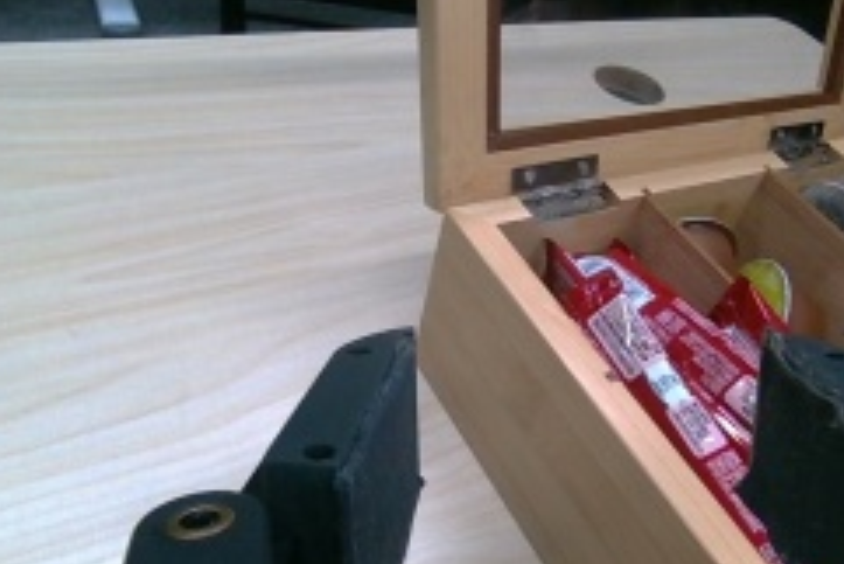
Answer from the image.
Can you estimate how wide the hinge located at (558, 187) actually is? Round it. 2 cm.
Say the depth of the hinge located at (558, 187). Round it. 27 cm.
